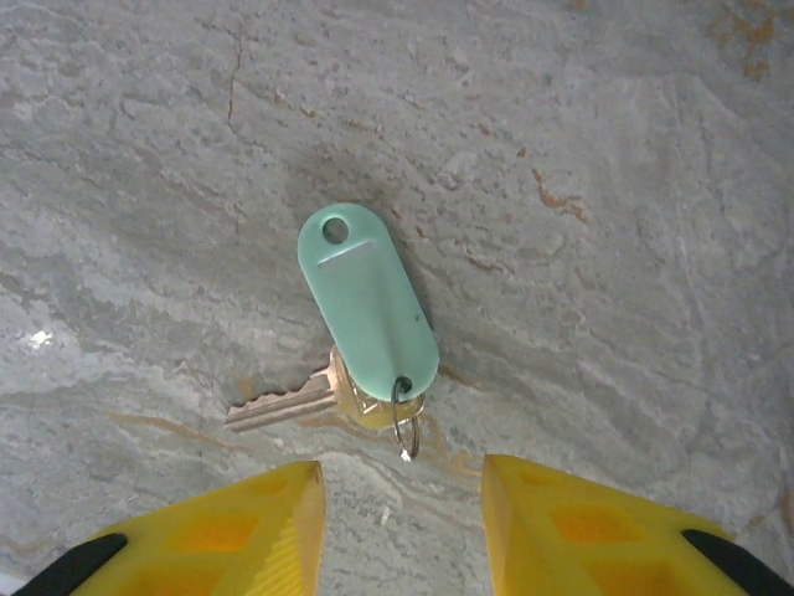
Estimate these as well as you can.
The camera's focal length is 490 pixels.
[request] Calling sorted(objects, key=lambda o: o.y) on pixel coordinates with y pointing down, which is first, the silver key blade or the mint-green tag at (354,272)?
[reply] The mint-green tag.
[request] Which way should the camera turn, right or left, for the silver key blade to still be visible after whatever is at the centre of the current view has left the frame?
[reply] Left.
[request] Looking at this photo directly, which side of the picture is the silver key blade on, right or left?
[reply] Left.
